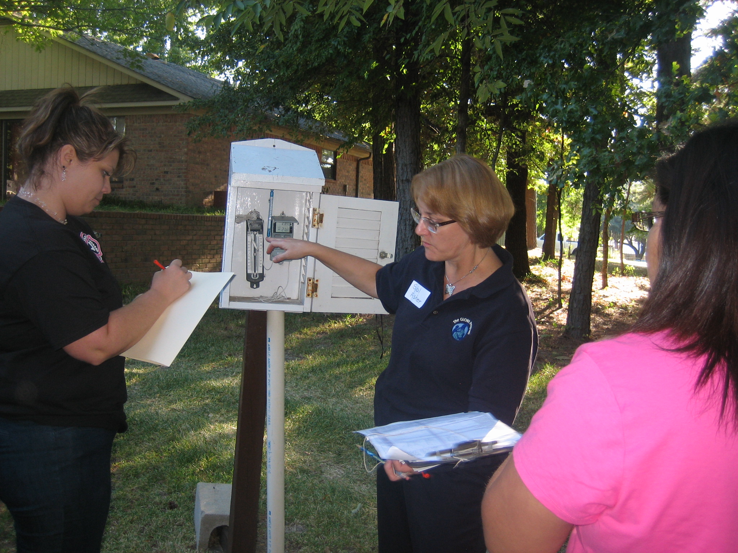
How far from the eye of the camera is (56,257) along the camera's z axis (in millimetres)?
1319

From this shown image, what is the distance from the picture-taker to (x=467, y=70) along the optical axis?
669 centimetres

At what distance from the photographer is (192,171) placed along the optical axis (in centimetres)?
1194

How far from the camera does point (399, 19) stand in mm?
5918

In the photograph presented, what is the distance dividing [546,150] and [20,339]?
11280 mm

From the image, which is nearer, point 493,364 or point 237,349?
point 493,364

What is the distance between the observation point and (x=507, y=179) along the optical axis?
11875 mm

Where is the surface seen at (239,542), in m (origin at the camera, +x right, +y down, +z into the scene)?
(-0.58, 1.19, 2.45)

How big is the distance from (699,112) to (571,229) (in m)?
17.2

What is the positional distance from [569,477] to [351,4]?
122 inches

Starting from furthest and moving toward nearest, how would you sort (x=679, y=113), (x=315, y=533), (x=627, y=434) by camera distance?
(x=679, y=113) → (x=315, y=533) → (x=627, y=434)

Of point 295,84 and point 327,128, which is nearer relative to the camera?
point 295,84

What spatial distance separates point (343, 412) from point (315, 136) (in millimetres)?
5803

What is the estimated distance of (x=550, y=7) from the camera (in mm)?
6172

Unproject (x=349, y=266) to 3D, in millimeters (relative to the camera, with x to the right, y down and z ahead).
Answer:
(-77, -38, 2180)

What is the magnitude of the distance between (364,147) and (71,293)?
16.2m

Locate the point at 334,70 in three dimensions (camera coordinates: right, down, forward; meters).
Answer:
(-0.45, -2.69, 7.18)

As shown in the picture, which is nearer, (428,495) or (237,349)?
(428,495)

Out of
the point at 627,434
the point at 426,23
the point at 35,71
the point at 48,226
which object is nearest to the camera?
the point at 627,434

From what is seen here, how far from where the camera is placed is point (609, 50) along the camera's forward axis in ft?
15.8

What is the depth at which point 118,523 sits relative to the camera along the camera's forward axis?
9.84ft

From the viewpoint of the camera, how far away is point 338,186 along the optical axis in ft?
55.4

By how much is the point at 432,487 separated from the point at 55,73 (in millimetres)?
15277
